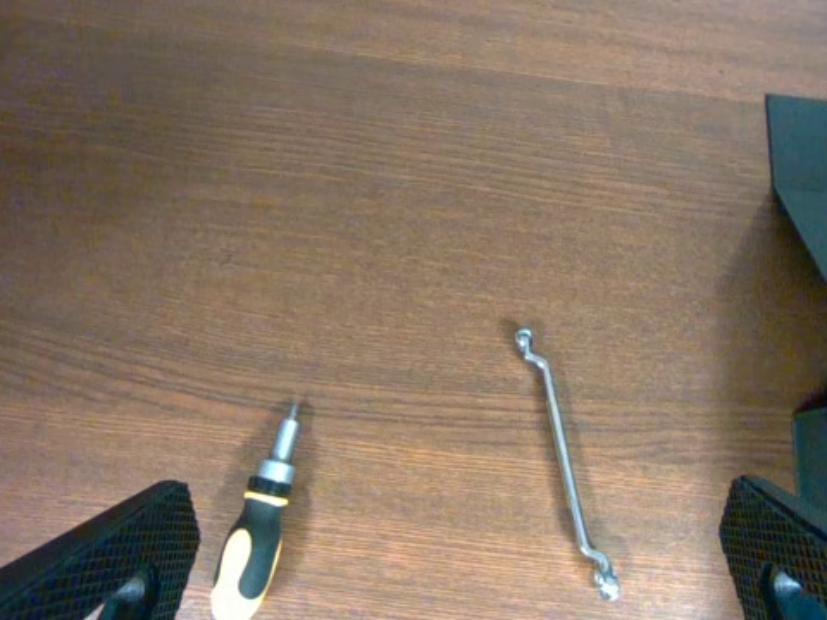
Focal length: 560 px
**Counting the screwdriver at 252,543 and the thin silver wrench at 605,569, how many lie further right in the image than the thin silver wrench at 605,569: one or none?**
None

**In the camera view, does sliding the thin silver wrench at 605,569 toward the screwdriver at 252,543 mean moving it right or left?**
Left

